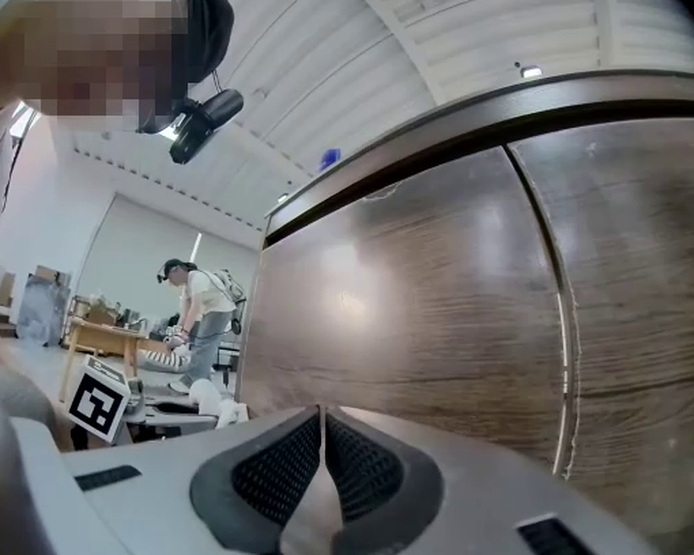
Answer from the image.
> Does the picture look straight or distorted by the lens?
Distorted, like a fisheye view
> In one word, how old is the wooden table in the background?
Unknown
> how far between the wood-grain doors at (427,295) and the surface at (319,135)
roughly 282 cm
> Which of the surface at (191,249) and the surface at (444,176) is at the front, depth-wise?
the surface at (444,176)
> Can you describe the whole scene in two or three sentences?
A low, wide-angle view looks past a gripper's dark jaws toward the brown wood-grain front of a cabinet. On the left, a person in a cap, light top and jeans stands by a wooden table with items on it, and part of another person with a blurred-out face is at the top left. The room has white walls and a high, pale ceiling with lights.
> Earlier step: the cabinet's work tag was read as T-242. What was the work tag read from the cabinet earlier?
T-242
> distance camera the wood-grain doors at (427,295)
roughly 16 cm
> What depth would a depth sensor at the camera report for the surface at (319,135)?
roughly 231 cm
